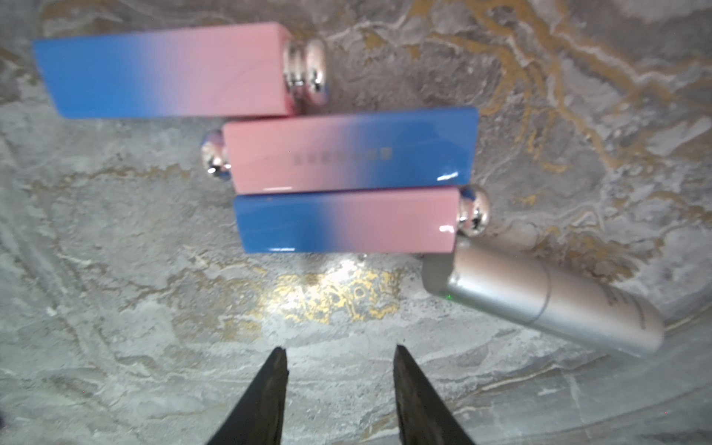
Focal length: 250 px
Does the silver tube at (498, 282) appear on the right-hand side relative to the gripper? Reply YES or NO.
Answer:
YES
